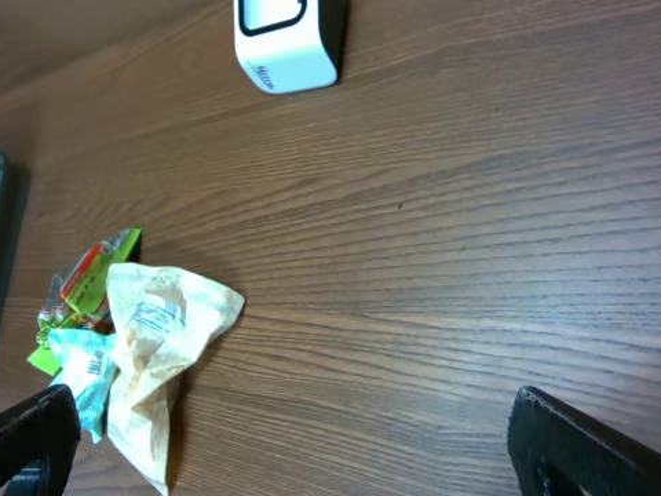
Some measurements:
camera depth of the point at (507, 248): 0.319 meters
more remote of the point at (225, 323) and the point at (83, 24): The point at (83, 24)
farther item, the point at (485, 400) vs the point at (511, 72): The point at (511, 72)
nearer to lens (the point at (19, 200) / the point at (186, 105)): The point at (186, 105)
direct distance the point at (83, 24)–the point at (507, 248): 0.642 meters
